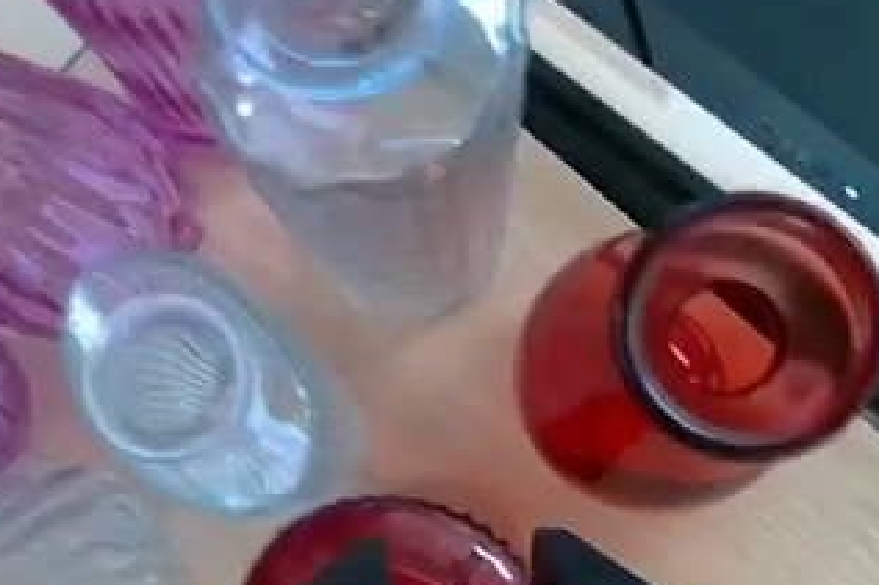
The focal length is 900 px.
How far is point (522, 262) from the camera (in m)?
0.249
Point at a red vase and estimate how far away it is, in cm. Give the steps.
Pixel: (705, 328)
Edges: (659, 233), (749, 477)
Size in the image = √((749 - 659)² + (477 - 233)²) = 260 px
Actual size ≈ 4.2 cm
Distance = focal length · actual size / size in the image = 900 · 4.2 / 260 = 14.5 cm
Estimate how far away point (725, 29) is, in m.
1.102
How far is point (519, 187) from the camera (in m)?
0.249
